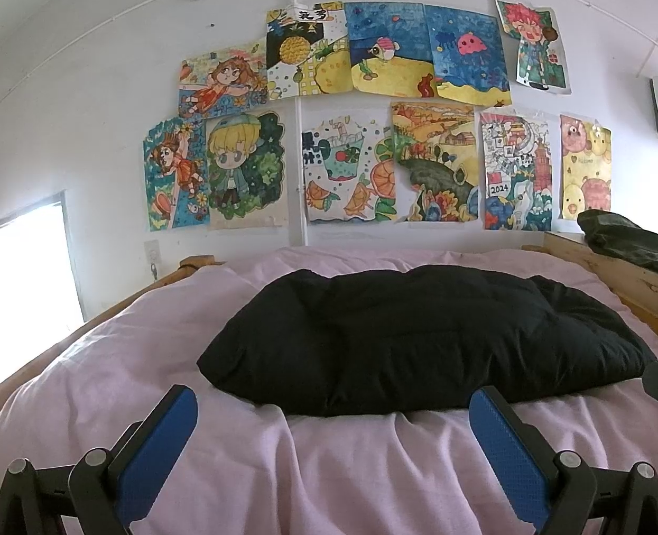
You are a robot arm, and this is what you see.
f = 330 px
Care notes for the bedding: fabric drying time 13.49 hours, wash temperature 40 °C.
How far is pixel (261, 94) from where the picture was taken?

Close to 833 mm.

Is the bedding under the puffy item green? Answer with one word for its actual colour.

Pink

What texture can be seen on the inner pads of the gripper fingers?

The pads have a fine grid of small dots or bumps.

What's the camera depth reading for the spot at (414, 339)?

275 mm.

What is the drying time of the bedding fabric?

The drying time of the bedding fabric is 13.49 hours.

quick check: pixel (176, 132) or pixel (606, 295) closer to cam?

Pixel (606, 295) is nearer.

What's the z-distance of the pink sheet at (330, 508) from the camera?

The camera is 162 mm from the pink sheet at (330, 508).

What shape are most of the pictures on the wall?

Roughly rectangular

